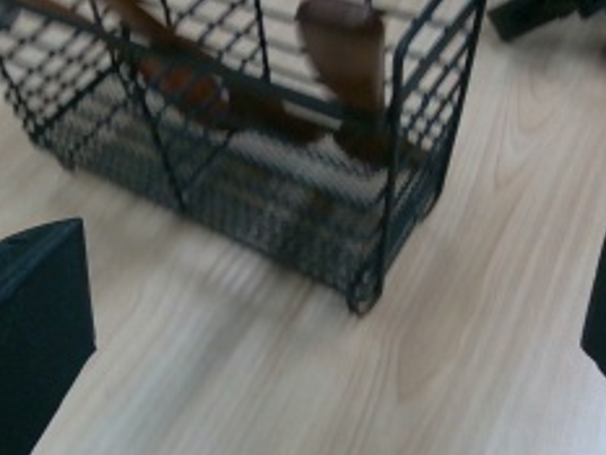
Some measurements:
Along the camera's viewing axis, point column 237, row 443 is 22.6 cm out.
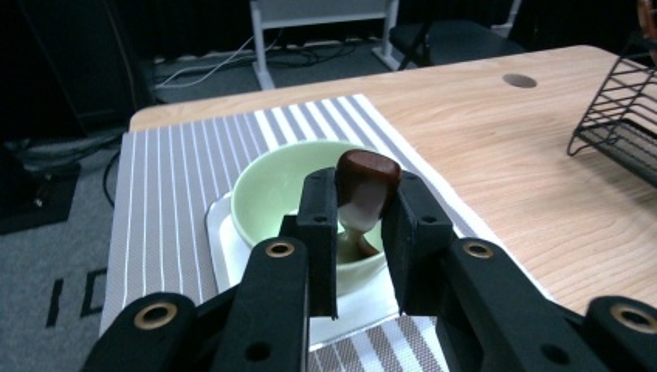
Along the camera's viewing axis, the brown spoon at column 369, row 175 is 9.3 cm out.
